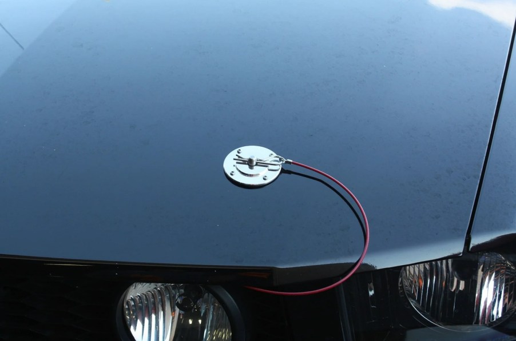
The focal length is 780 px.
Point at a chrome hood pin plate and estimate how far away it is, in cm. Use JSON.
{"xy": [253, 165], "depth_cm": 91.3}
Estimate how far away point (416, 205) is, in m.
0.89
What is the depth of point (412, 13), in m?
1.18
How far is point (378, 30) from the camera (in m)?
1.14
